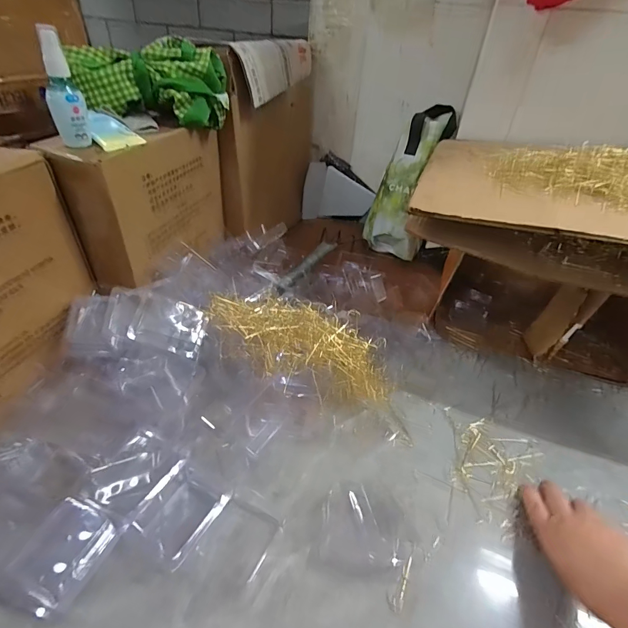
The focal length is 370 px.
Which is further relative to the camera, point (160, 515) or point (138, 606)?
point (160, 515)

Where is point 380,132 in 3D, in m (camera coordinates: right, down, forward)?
(0.161, -0.438, 0.898)

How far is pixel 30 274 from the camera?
0.46 metres

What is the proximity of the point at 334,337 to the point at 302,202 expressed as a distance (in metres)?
0.59

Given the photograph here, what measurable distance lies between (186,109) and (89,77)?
0.13 metres

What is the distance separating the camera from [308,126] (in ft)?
2.93

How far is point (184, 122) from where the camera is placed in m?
0.57

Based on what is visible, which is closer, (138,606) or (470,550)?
(138,606)

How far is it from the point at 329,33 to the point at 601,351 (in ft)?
2.79

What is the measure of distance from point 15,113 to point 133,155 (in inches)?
10.64

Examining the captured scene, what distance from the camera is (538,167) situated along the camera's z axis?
0.54 m

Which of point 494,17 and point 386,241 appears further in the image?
point 386,241

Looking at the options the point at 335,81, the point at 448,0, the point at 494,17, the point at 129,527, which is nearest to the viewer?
the point at 129,527

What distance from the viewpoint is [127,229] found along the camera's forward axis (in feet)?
1.67

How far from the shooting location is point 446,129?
0.77 metres

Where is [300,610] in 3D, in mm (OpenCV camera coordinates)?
(-12, 270, 338)

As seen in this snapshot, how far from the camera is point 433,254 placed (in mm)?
874

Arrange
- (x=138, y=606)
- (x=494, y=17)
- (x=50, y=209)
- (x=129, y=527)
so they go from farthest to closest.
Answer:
(x=494, y=17), (x=50, y=209), (x=129, y=527), (x=138, y=606)

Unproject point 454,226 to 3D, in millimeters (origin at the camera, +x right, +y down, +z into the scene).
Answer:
(191, -119, 506)

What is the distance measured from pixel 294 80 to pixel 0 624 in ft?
2.92

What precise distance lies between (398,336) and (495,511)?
0.968ft

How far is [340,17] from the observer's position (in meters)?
0.80

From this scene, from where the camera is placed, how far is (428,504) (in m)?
0.42
